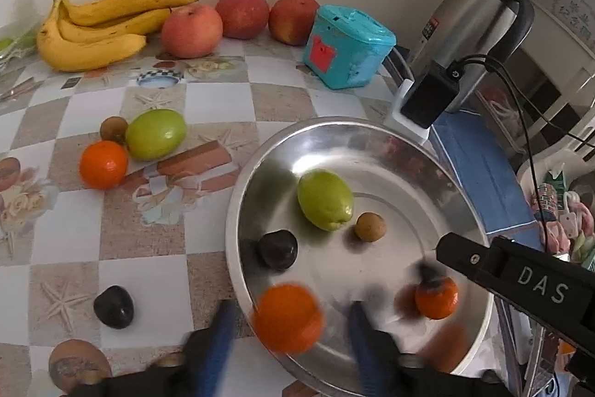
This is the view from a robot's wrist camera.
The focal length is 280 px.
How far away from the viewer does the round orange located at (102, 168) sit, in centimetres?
16.5 centimetres
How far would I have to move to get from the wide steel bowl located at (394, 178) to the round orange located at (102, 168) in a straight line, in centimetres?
25.1 centimetres
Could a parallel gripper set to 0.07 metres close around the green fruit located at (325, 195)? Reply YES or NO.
YES
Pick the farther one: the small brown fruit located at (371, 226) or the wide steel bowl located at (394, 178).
the wide steel bowl
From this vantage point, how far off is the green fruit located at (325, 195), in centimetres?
19.4 centimetres
